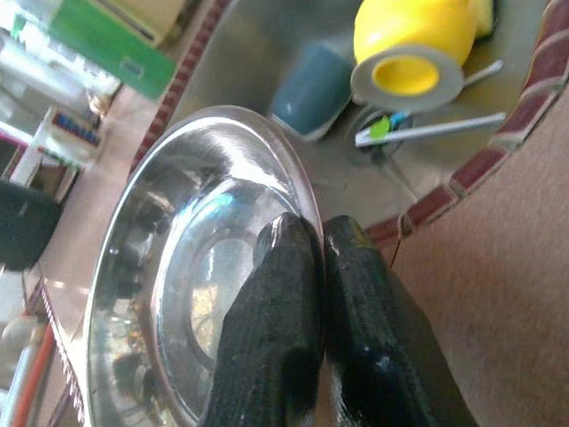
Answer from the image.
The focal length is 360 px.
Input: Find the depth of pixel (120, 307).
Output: 0.188 m from the camera.
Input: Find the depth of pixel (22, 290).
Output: 0.607 m from the camera.
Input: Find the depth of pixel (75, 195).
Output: 0.630 m from the camera.
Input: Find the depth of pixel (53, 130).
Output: 0.562 m from the camera.
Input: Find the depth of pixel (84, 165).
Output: 0.605 m from the camera.
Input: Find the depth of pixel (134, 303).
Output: 0.190 m from the camera.
